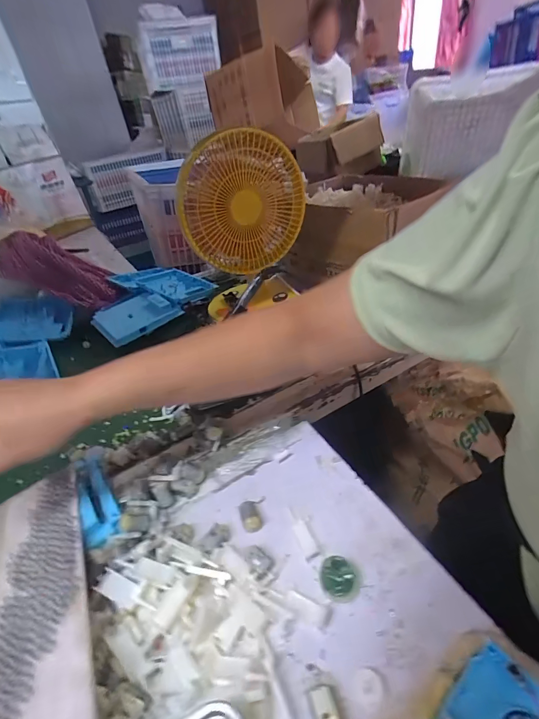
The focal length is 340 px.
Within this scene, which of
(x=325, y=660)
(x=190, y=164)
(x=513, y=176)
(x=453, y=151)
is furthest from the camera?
(x=453, y=151)

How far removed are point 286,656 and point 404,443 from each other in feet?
2.68

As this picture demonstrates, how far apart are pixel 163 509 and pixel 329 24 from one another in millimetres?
2514

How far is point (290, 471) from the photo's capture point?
40.4cm

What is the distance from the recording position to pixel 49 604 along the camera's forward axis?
277mm

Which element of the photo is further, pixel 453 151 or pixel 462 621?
pixel 453 151

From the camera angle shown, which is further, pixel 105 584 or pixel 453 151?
pixel 453 151

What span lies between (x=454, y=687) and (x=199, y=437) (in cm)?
31.8

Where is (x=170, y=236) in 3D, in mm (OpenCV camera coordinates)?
(-379, -472, 1296)

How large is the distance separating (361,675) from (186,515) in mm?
212

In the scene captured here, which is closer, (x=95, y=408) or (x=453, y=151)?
(x=95, y=408)

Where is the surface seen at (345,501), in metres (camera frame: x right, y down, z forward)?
(0.081, 0.153, 0.362)

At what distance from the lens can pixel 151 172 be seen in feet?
6.48

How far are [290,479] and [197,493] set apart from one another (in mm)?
111

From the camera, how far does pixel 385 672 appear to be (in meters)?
0.26

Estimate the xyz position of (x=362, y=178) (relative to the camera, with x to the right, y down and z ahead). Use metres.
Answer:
(0.223, -0.432, 0.807)

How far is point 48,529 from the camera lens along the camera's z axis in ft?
1.07

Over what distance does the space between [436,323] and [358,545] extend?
0.742 ft

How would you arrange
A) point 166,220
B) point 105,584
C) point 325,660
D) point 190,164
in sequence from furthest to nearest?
point 166,220
point 190,164
point 105,584
point 325,660

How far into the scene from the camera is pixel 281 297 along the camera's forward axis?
0.72m

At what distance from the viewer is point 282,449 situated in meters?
0.43

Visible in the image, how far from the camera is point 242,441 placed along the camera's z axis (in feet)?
1.44

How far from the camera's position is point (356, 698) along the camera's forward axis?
24.5 cm
